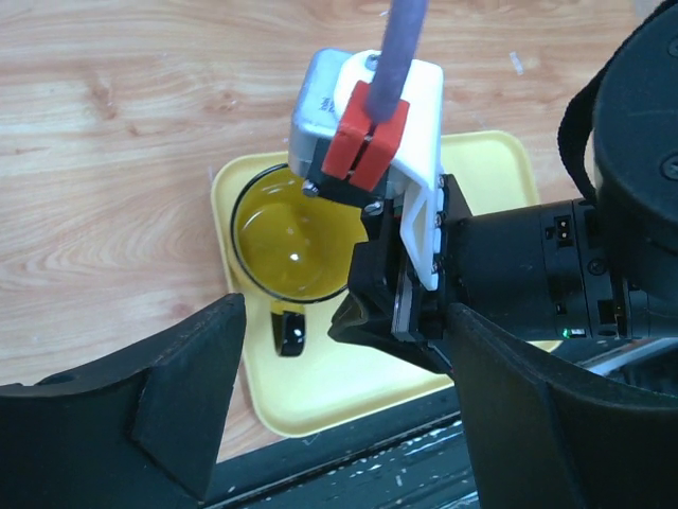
(1) Left/right offset of the yellow mug near (290, 243) with respect to the end effector? Measure in mm.
Solution: 45 left
(2) gripper pushed 60 mm where it points... still short of the yellow mug near (290, 243)? Return a boolean.
Solution: True
